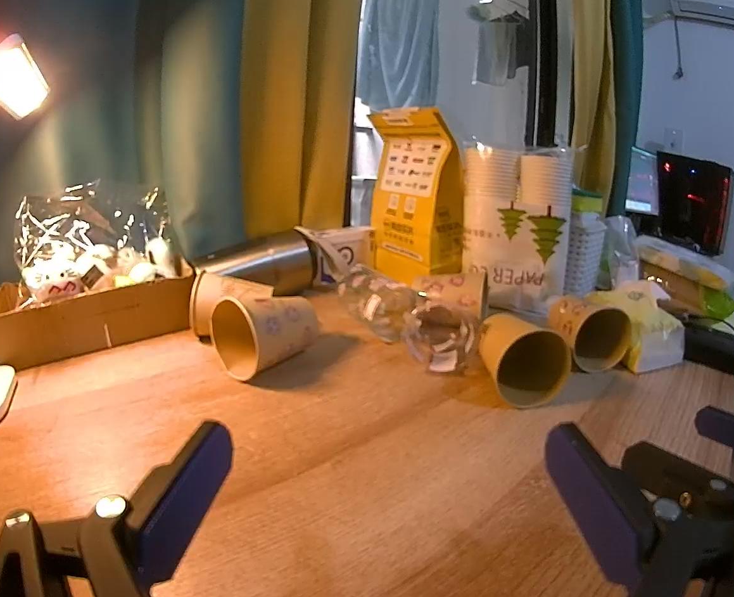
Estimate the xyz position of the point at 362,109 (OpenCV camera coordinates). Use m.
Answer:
(-0.028, -0.887, 1.671)

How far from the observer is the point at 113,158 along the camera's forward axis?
405 mm

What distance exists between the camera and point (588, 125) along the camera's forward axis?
1029 mm

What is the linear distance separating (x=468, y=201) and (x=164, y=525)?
488 millimetres

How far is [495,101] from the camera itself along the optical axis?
1.864m

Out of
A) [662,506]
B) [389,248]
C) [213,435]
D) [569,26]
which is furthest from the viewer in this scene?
[569,26]

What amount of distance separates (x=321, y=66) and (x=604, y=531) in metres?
0.555

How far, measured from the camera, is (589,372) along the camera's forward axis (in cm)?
34.3

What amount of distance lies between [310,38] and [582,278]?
506 mm

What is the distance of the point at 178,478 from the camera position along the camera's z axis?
0.079 meters

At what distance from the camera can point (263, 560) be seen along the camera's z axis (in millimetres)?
160

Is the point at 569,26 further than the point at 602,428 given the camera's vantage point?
Yes

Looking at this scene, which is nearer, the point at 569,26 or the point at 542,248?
the point at 542,248

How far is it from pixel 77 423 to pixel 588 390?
45.0 cm

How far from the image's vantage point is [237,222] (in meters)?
0.486

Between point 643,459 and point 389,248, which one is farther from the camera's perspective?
point 389,248

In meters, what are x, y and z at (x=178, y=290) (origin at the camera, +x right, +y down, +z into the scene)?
(-0.210, -0.011, 0.397)

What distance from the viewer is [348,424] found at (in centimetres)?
27.6

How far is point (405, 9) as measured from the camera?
1.365 metres

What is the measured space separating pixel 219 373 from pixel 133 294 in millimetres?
140

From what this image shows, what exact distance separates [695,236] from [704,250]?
0.087m

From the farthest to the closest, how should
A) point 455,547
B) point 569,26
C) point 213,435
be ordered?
point 569,26, point 455,547, point 213,435

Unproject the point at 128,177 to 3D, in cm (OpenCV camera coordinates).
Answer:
(-32.1, -16.6, 43.5)
